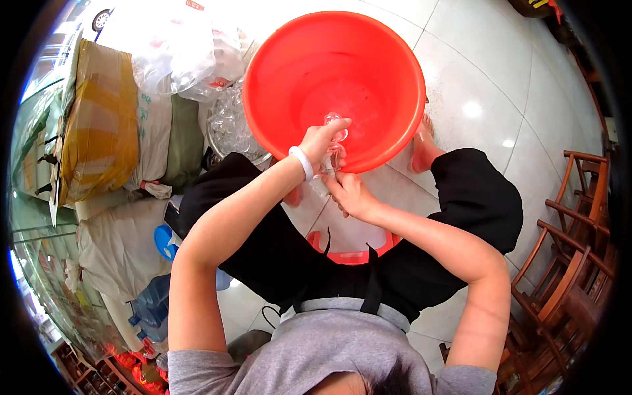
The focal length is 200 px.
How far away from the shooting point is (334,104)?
0.612 metres

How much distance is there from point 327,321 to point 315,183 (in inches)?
9.04

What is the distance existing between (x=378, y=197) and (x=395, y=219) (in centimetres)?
43.8

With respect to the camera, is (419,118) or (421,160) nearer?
(419,118)

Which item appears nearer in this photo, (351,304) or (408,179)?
(351,304)

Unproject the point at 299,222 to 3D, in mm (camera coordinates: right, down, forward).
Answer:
(-58, 94, 760)

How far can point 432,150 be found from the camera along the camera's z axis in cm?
49.4

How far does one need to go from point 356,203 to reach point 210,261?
228mm

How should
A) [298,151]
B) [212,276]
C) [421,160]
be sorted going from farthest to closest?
[421,160] → [298,151] → [212,276]

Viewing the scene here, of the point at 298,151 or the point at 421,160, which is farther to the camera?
the point at 421,160

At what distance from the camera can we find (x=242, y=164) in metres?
0.521

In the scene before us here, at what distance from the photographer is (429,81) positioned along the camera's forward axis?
54.3cm

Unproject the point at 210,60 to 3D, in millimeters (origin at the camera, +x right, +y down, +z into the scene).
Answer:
(-315, -415, 446)

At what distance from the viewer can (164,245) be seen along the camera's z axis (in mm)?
459

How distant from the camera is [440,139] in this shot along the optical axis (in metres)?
0.592

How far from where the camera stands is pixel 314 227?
0.760m

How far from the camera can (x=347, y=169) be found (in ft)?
1.183

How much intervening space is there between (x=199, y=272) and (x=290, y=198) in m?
0.457

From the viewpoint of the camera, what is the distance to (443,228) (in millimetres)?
243

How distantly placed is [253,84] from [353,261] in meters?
0.497

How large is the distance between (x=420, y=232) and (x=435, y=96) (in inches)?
22.47

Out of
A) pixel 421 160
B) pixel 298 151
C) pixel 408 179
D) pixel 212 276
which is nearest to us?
pixel 212 276

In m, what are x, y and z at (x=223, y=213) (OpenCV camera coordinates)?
(-0.123, 0.021, 0.252)
